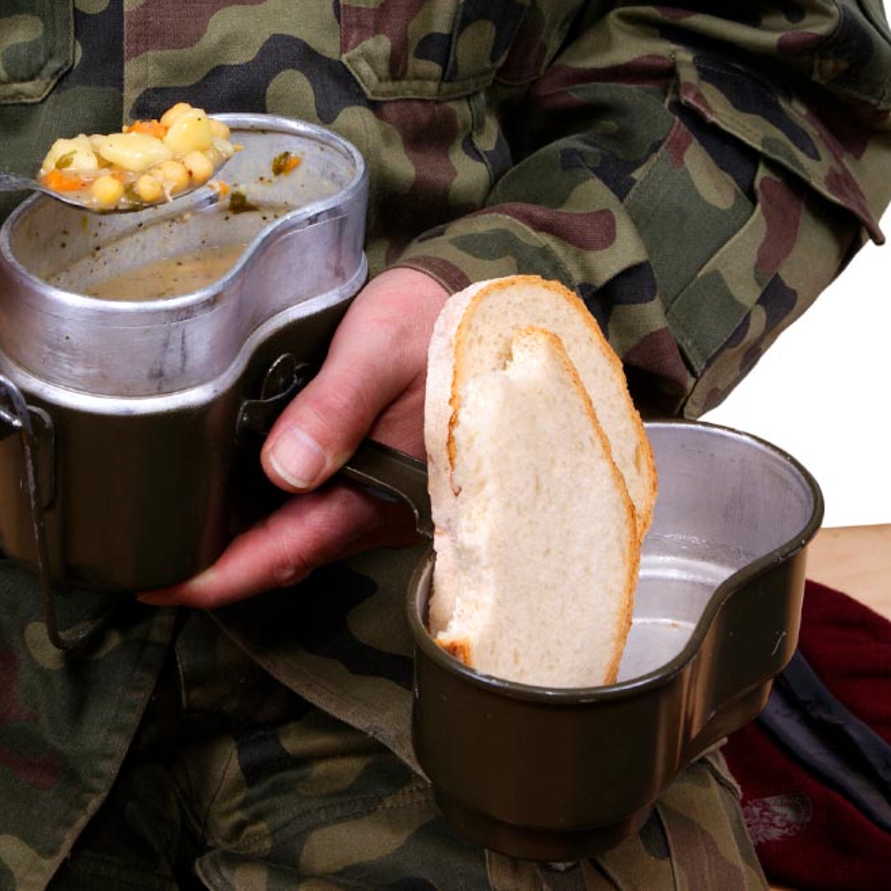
Q1. How far away does the metal spoon sit from the point where this was shot?
A1. 100.4 centimeters

Q2. Length of the straight line joining point (796, 175) and the slice of white bread at (533, 526)?
A2. 34.7 centimeters

Q3. Range to the aluminum mess tin at (163, 357)?
A3. 97.2 centimeters

Q4. Give the depth of the slice of white bread at (533, 526) relative to the camera.
A4. 97.5 centimeters

